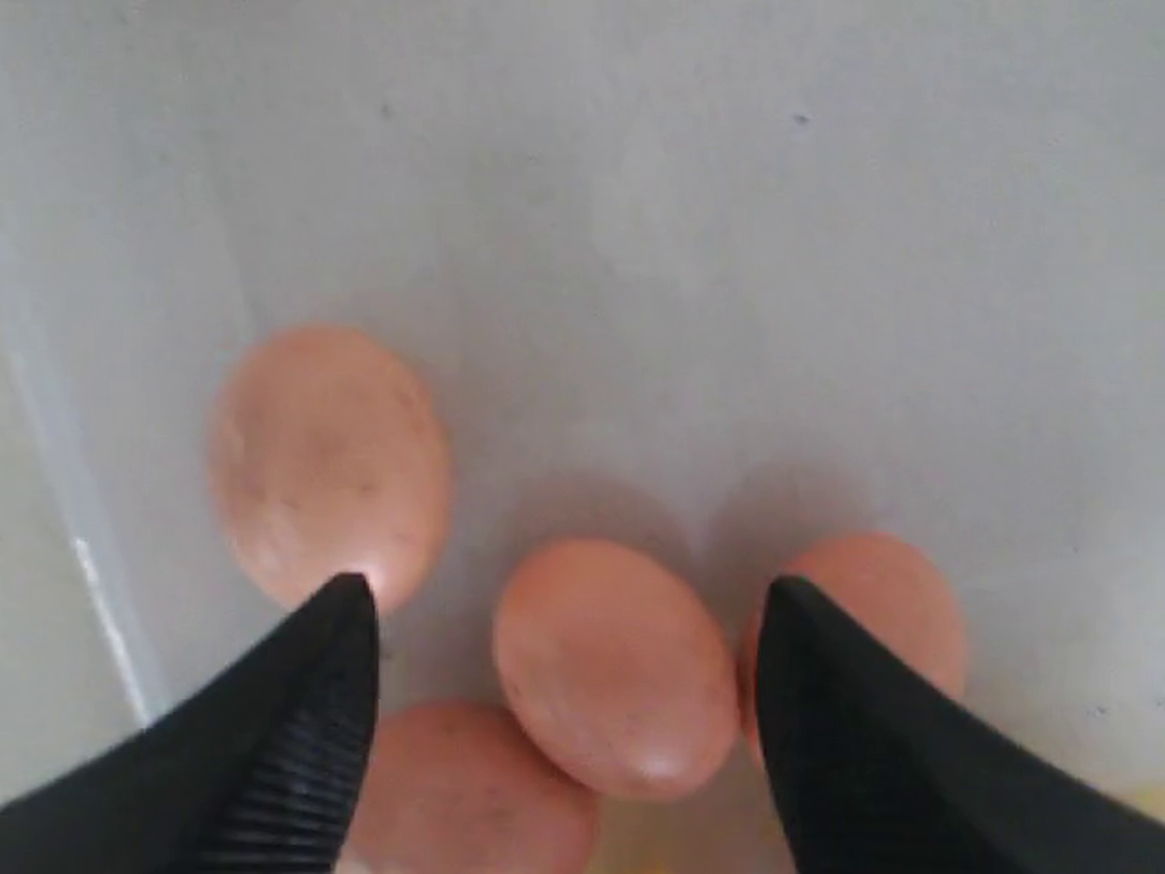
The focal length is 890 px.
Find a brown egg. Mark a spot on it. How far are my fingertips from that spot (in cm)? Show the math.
Where the fingertips would meet: pixel (575, 639), depth ≈ 12.0 cm
Brown egg: pixel (612, 656), depth ≈ 16.5 cm
Ahead = object depth - fingertip depth = 16.5 - 12.0 = 4.5 cm
Right of the fingertips ≈ 0.7 cm
Down from the fingertips ≈ 1.5 cm
Straight-line distance = sqrt(ahead^2 + right^2 + down^2) = sqrt(4.5^2 + 0.7^2 + 1.5^2) = 4.8 cm
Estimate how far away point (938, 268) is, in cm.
19.5
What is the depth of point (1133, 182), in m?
0.195
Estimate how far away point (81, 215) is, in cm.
17.6
